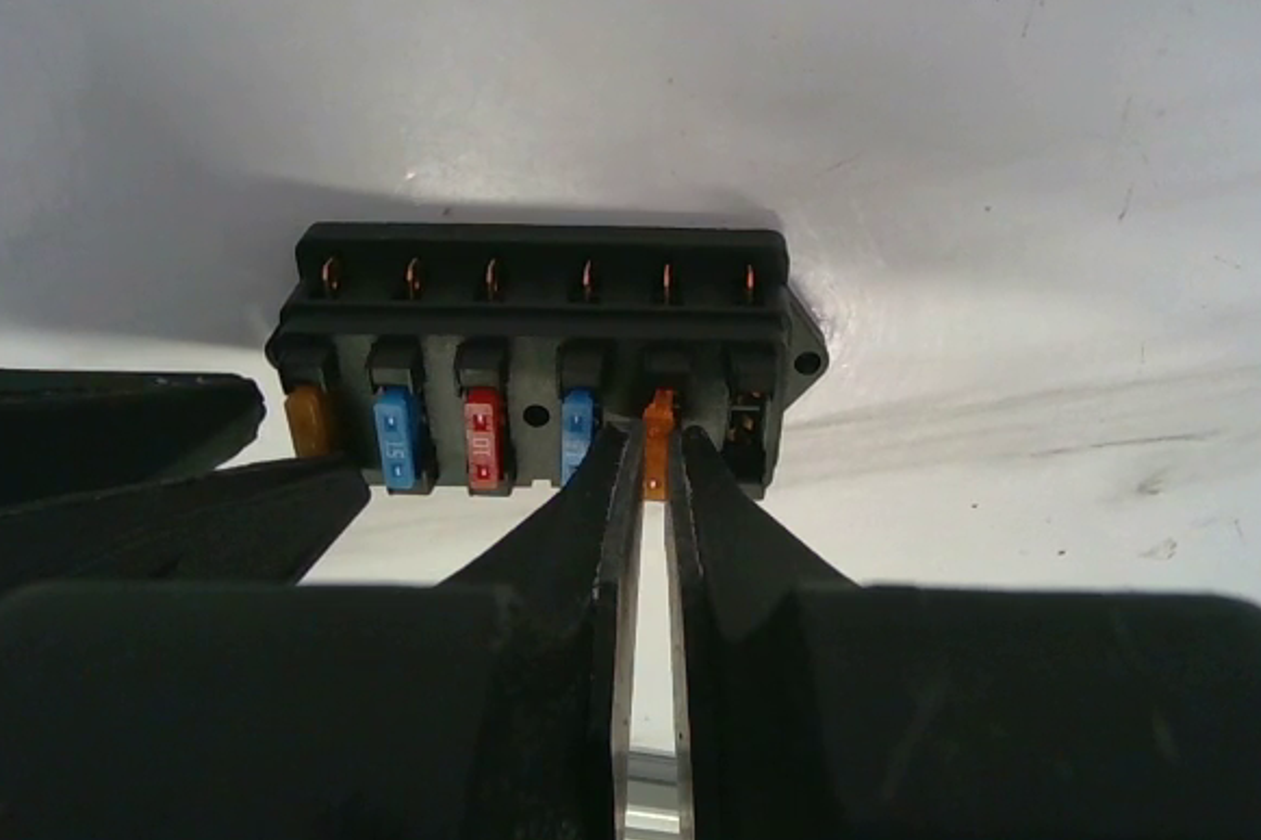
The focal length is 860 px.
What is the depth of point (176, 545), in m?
0.13
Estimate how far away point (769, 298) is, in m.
0.16
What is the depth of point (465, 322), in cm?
15.3
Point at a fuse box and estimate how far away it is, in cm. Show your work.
Position in the image: (443, 354)
Edges: (270, 357), (825, 361)
Size in pixels = √((825 − 270)² + (361 − 357)²) = 555 px
Actual size ≈ 10.6 cm
Distance = focal length × actual size / size in pixels = 860 × 10.6 / 555 = 16.4 cm
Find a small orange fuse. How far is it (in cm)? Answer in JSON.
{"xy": [660, 409], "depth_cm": 15.0}
